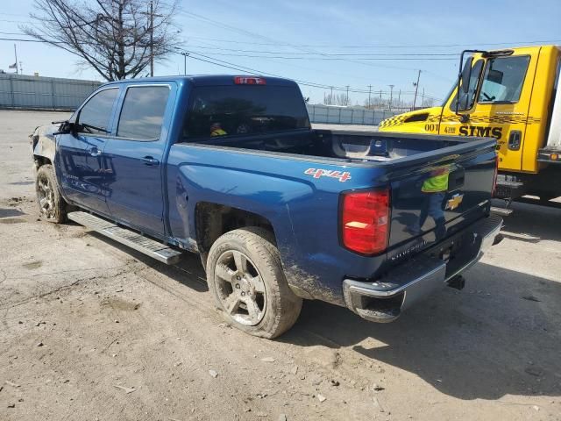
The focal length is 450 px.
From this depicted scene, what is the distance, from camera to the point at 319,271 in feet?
9.48

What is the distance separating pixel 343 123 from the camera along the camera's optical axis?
5819cm

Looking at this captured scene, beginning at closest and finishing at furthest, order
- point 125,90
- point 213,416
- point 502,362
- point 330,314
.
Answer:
point 213,416
point 502,362
point 330,314
point 125,90

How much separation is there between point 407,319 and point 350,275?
137cm

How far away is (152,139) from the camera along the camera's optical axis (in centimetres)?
405

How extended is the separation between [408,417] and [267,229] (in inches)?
63.8

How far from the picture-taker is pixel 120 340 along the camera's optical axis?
3.42m

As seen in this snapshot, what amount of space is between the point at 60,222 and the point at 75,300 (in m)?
2.62

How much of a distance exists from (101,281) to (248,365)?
2.08 m

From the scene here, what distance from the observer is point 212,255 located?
3.64 m

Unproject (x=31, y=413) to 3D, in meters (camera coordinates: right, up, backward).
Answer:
(-1.45, -1.19, -2.64)

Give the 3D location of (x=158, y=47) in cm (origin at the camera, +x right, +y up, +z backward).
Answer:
(-724, 962, -2666)

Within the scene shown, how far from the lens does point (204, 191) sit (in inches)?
138

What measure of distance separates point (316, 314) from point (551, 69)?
191 inches

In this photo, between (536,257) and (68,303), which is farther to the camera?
(536,257)

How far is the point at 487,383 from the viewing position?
2990 mm

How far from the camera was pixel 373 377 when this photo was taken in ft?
9.98

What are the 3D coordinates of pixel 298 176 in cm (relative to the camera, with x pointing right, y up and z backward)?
(11, 22, -287)

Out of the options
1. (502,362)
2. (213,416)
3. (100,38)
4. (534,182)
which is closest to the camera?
(213,416)

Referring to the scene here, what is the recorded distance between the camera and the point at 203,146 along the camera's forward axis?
357 centimetres

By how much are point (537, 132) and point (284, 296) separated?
4.80 m

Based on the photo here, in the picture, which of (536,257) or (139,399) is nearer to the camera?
(139,399)

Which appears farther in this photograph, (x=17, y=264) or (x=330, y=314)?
(x=17, y=264)
